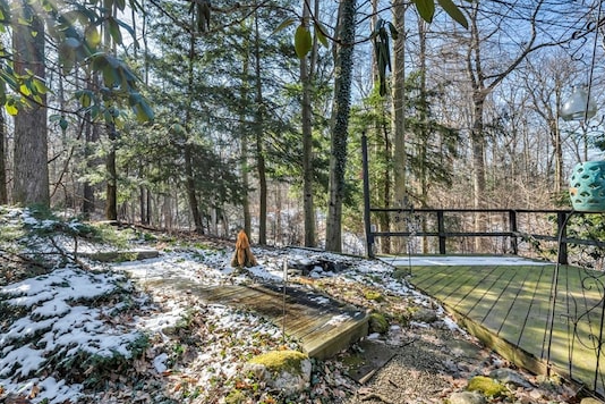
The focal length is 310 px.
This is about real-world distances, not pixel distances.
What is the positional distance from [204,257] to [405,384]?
398 cm

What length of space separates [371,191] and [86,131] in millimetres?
10175

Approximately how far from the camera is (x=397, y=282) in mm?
4085

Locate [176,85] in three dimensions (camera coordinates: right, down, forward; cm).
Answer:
(-321, -294, 782)

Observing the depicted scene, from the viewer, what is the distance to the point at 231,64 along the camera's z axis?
8.27m

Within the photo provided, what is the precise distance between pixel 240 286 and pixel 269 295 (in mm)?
515

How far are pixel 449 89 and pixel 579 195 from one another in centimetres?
993

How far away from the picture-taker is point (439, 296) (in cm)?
344

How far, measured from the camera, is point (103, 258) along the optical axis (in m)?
4.37

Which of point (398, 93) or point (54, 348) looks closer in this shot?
point (54, 348)

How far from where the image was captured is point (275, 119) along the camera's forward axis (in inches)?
328

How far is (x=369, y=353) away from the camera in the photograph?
2448 mm

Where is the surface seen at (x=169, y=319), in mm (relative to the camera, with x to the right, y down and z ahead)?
(-1129, 988, 2596)

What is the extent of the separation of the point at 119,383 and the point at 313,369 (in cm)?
125

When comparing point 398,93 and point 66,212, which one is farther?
point 398,93

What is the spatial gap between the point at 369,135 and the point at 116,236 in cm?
784

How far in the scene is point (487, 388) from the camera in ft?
6.34

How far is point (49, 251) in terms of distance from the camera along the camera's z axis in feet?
11.8

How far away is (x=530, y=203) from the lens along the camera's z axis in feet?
39.3

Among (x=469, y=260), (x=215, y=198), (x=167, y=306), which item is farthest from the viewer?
(x=215, y=198)

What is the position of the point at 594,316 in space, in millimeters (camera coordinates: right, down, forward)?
(2489, 975, 2791)

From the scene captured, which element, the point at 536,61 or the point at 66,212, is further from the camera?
the point at 536,61

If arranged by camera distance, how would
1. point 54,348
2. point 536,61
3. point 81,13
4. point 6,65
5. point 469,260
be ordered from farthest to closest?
point 536,61, point 469,260, point 54,348, point 6,65, point 81,13
